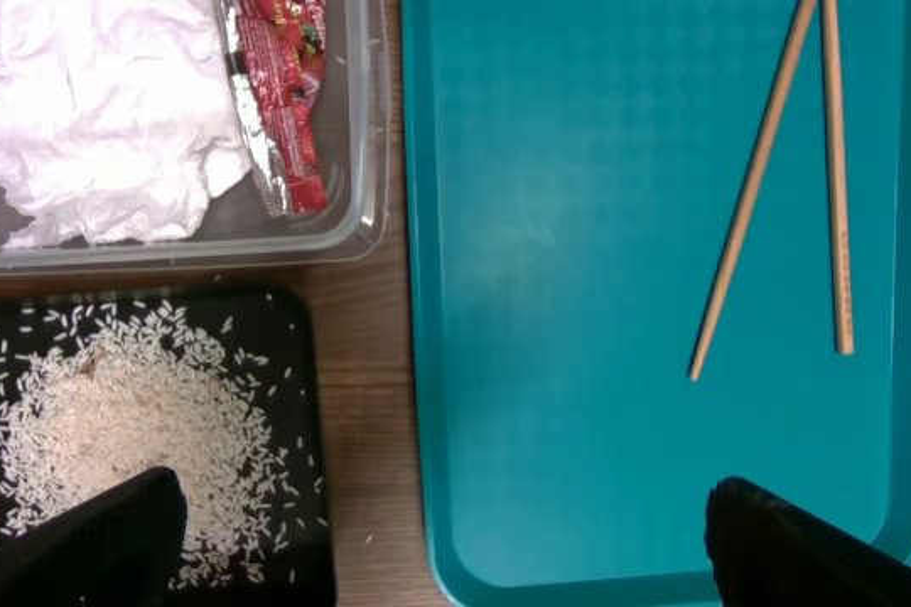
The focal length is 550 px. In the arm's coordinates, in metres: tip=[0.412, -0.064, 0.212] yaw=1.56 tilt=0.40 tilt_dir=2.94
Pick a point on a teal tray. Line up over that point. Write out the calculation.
Teal tray: at (587, 102)
Going straight down, the gripper lands at: (417, 344)
Error right in the image ≈ 0.095 m
Error up in the image ≈ 0.135 m
Image right, in the arm's axes = (cos(yaw), sin(yaw)) = (cos(1.56), sin(1.56)) = (0.011, 1.000)
Image up, in the arm's axes = (-sin(yaw), cos(yaw)) = (-1.000, 0.011)
Move = error right × image right + error up × image up = 0.095 × (0.011, 1.000) + 0.135 × (-1.000, 0.011) = (-0.134, 0.096) m
Target = tip + move = (0.412, -0.064) + (-0.134, 0.096) = (0.278, 0.032) m
Length of the move = √((-0.134)² + 0.096²) = 0.165 m
Lined up already (within 0.02 m)? 0.165 ≥ 0.02, so no
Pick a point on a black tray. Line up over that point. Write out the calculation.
Black tray: at (272, 327)
Going straight down, the gripper lands at: (417, 344)
Error right in the image ≈ -0.080 m
Error up in the image ≈ 0.008 m
Image right, in the arm's axes = (cos(yaw), sin(yaw)) = (cos(1.56), sin(1.56)) = (0.011, 1.000)
Image up, in the arm's axes = (-sin(yaw), cos(yaw)) = (-1.000, 0.011)
Move = error right × image right + error up × image up = -0.080 × (0.011, 1.000) + 0.008 × (-1.000, 0.011) = (-0.009, -0.080) m
Target = tip + move = (0.412, -0.064) + (-0.009, -0.080) = (0.403, -0.144) m
Length of the move = √((-0.009)² + (-0.080)²) = 0.081 m
Lined up already (within 0.02 m)? 0.081 ≥ 0.02, so no
